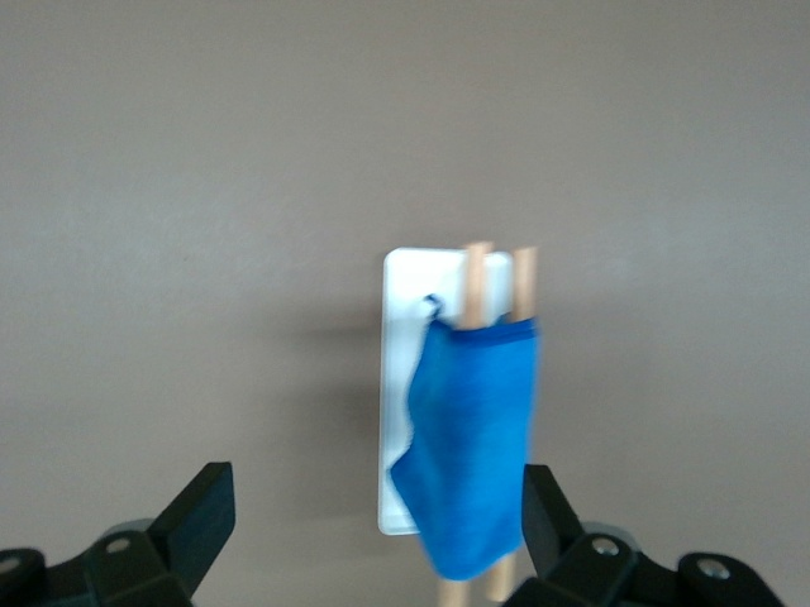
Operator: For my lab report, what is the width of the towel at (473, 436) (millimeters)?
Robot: 77 mm.
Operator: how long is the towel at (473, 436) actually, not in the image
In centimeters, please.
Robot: 15.3 cm.
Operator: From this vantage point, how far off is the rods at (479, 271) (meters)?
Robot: 0.288 m.
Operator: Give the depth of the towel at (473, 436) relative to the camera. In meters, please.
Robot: 0.297 m.
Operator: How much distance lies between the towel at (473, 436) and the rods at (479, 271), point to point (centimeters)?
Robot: 10.0 cm.
